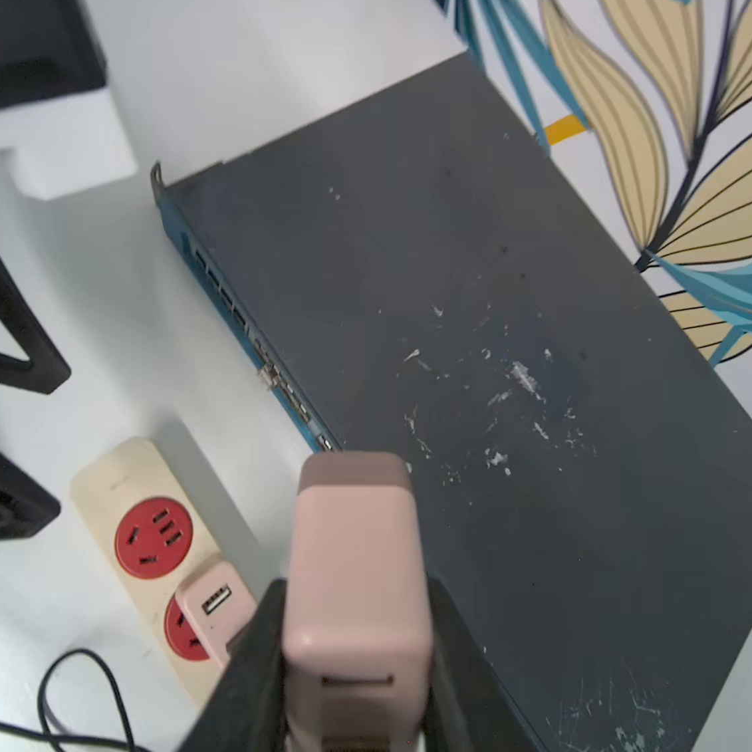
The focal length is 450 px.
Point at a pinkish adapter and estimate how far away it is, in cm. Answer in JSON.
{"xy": [358, 612], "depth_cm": 7.7}
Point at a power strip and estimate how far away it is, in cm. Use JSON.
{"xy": [159, 545], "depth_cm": 23.1}
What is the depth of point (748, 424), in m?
0.35
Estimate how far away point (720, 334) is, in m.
0.41
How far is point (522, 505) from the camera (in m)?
0.28
